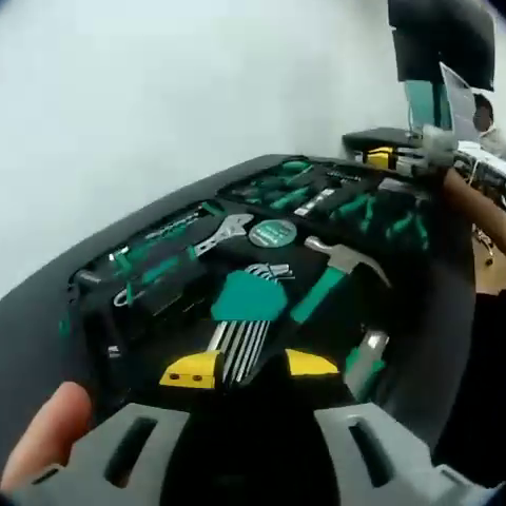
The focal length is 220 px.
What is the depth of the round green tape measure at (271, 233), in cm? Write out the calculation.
Actual size ≈ 5.4 cm
Endpoints: (249, 233), (296, 233)
Size in the image = 296 − 249 = 47 px
Depth = focal length × actual size ÷ size in the image = 220 × 5.4 ÷ 47 = 25.3 cm
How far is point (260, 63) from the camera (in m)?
0.608
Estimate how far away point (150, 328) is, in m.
0.166
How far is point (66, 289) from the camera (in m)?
0.231
